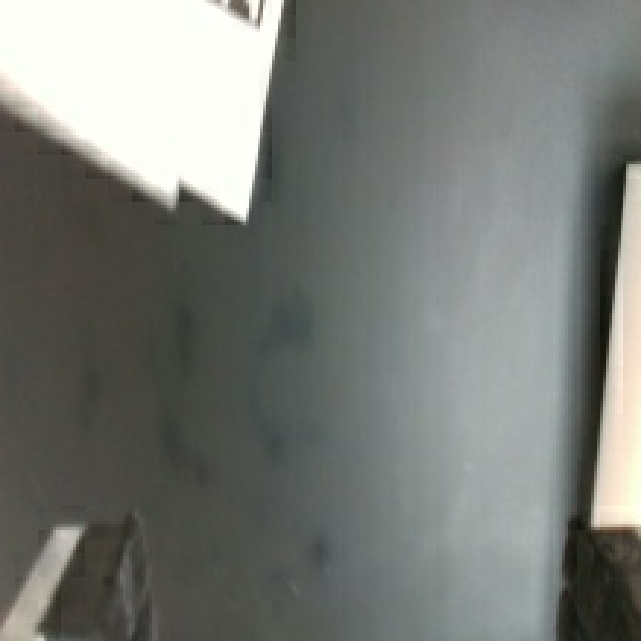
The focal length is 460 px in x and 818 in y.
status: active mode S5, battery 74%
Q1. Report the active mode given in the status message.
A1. The active mode is S5.

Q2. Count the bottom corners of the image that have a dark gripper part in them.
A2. Two corners.

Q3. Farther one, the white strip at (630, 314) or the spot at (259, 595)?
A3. the spot at (259, 595)

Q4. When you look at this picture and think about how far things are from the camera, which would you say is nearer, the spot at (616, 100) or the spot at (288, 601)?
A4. the spot at (616, 100)

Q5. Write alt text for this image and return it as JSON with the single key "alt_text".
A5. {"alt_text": "Wrist camera view of a smudged dark grey surface, with white flat shapes at the upper left and a pale strip along the right edge"}

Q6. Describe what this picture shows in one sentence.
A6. A blurry close-up of a dark grey, smudged surface with bright white sheet-like shapes at the top left, a pale strip at the right edge, and dark gripper parts in the bottom corners.

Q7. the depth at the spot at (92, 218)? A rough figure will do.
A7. 6 inches

